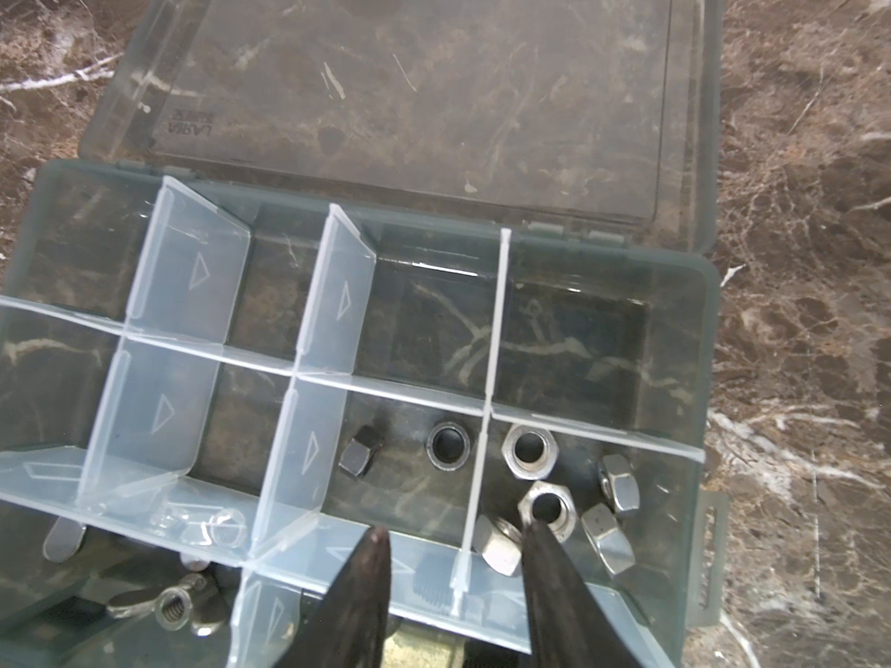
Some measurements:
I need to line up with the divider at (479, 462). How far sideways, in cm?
0.9cm right.
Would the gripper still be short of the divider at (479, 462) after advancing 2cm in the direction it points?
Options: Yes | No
Yes
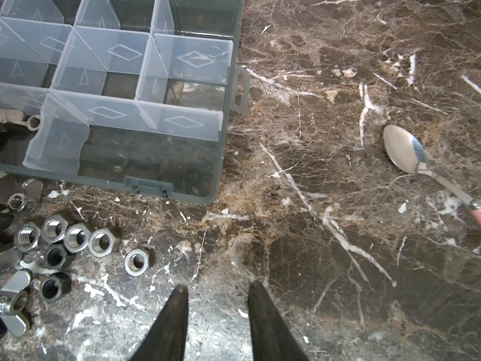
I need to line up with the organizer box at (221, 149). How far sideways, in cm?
0.4cm right.
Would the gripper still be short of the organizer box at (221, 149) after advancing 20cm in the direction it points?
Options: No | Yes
No
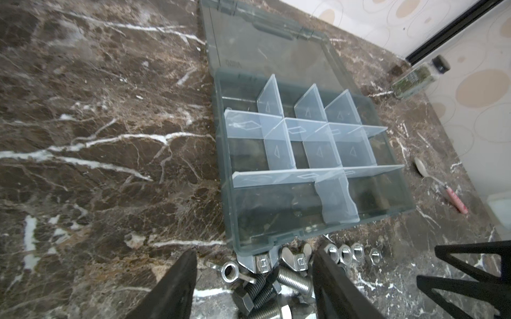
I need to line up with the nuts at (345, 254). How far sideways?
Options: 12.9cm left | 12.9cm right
12.9cm right
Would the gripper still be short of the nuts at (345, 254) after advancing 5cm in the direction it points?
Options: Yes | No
Yes
